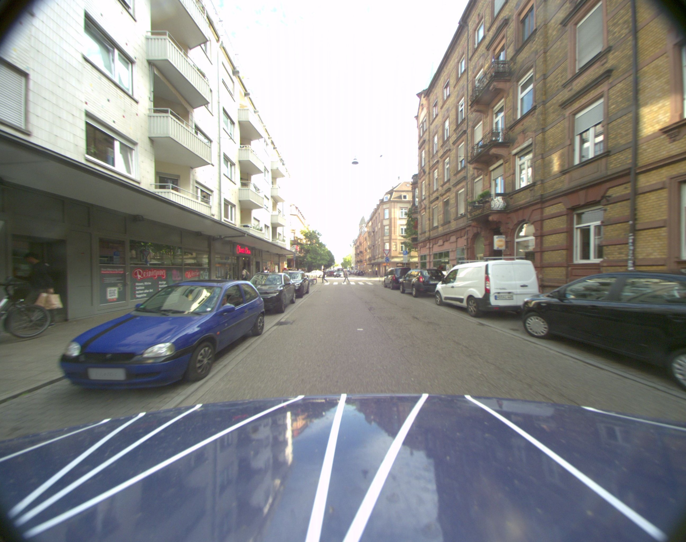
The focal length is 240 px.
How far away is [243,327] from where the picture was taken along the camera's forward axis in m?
4.96

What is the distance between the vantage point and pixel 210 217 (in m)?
10.9

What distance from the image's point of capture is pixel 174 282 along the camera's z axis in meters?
10.7

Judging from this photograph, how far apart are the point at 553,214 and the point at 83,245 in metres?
16.7

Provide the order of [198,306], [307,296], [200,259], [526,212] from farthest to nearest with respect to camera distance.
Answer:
[307,296], [200,259], [526,212], [198,306]

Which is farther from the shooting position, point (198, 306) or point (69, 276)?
point (69, 276)

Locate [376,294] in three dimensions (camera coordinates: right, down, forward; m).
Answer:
(2.16, 1.44, 16.28)

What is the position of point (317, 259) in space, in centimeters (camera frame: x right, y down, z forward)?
(-600, -329, 5453)

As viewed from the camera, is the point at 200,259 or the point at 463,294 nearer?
the point at 463,294

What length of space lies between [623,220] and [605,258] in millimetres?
1284

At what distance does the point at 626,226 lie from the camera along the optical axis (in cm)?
750

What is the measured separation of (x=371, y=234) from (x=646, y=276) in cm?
6239

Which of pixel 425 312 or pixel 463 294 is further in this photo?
pixel 425 312

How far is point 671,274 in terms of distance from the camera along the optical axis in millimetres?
6513

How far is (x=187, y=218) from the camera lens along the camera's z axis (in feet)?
29.6

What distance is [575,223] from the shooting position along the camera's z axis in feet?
30.9

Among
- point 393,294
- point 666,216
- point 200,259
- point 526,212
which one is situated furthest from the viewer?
point 393,294

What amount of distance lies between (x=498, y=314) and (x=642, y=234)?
16.3 ft

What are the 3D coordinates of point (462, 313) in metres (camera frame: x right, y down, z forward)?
(4.49, 1.52, 9.18)

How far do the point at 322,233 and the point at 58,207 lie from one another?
56.7 m

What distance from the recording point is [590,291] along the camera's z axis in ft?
14.1

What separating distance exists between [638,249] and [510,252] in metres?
5.28

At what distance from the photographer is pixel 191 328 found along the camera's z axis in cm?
370
